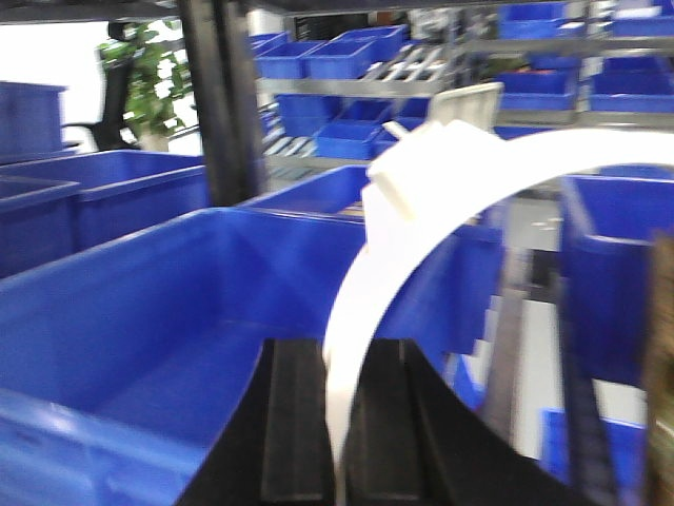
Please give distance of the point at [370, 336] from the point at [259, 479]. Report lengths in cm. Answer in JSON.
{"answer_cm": 3.8}
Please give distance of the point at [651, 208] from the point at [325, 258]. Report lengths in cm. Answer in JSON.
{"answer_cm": 59.9}
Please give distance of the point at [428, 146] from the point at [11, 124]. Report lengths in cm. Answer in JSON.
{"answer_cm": 117.2}
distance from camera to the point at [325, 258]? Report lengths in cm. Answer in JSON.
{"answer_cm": 64.6}
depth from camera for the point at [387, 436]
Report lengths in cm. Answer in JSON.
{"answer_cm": 8.4}
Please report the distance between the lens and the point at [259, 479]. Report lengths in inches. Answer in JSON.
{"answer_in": 2.9}
